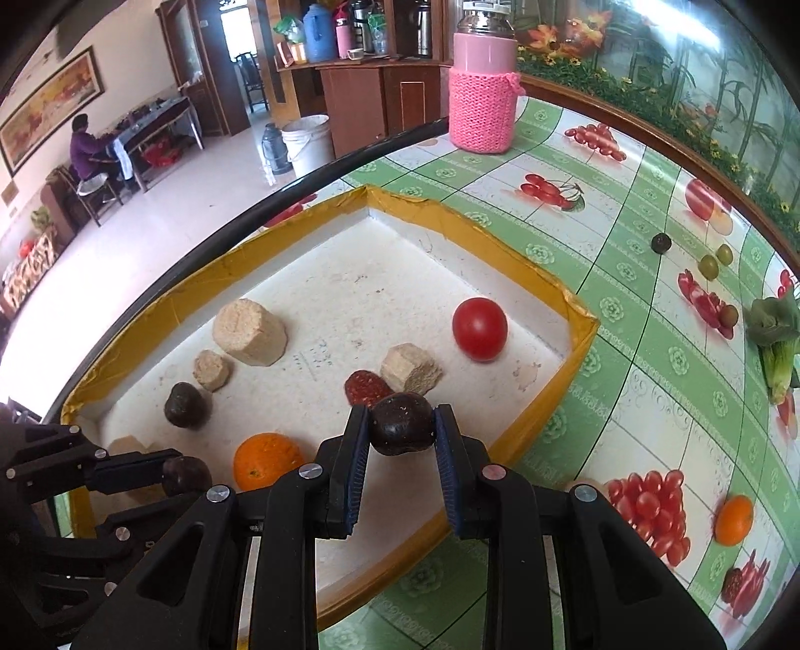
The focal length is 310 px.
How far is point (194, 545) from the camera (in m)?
0.047
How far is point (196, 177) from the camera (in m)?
2.051
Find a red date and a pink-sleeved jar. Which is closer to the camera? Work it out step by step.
Red date: pixel (368, 388), depth: about 14.1 cm
Pink-sleeved jar: pixel (483, 90), depth: about 22.9 cm
Compare the depths: 14.1 < 22.9
Answer: red date
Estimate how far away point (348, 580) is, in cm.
10.3
